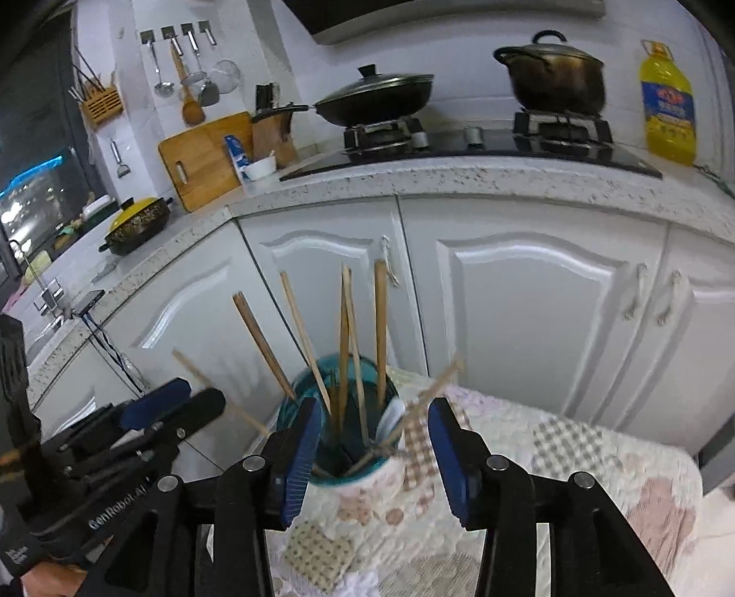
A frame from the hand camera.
How much larger is the depth of pixel (231, 443) than that of pixel (409, 90)?
A: 13.5 inches
B: 6.7 inches
B
Does the gap between the lens and pixel (220, 407) exceed 10 inches?
A: No
B: Yes
A
Would pixel (302, 190) be farther from the viewpoint than pixel (149, 213)?
A: No
B: Yes
A
Is pixel (135, 276) farther from the camera than pixel (360, 301), or is it the other way around?
A: pixel (360, 301)
B: pixel (135, 276)
A
